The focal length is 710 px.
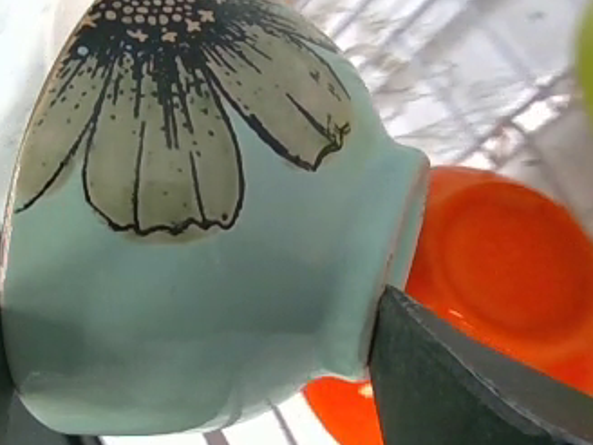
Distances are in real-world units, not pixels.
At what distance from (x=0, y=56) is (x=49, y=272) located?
0.460 m

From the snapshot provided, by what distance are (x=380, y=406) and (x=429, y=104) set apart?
211mm

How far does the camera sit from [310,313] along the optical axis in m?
0.134

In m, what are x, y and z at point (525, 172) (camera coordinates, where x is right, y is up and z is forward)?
(0.093, 0.021, 0.306)

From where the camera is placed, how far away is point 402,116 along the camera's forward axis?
1.101ft

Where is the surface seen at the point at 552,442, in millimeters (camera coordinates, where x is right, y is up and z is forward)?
(25, -22, 75)

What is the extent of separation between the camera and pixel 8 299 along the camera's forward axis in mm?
122

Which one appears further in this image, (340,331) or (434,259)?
(434,259)

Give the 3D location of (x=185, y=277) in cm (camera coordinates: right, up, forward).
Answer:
(-2.0, -1.0, 12.3)

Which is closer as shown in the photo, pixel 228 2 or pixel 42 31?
pixel 228 2

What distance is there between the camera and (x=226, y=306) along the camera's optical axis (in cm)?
12.6

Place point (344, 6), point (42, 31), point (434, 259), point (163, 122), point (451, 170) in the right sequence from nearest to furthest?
point (163, 122) → point (434, 259) → point (451, 170) → point (344, 6) → point (42, 31)

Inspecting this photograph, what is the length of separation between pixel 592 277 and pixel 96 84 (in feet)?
0.501

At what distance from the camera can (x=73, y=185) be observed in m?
0.118

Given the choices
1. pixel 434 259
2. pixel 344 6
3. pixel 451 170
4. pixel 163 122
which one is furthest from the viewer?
pixel 344 6

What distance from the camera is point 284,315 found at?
0.432 ft

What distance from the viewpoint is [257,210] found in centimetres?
12.6

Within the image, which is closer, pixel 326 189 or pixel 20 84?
pixel 326 189

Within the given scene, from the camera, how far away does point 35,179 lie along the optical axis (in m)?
0.118

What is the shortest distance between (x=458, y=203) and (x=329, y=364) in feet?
0.294

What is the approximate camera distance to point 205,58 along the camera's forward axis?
129 millimetres

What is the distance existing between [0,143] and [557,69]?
0.399 m

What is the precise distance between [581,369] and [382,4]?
19.8 cm
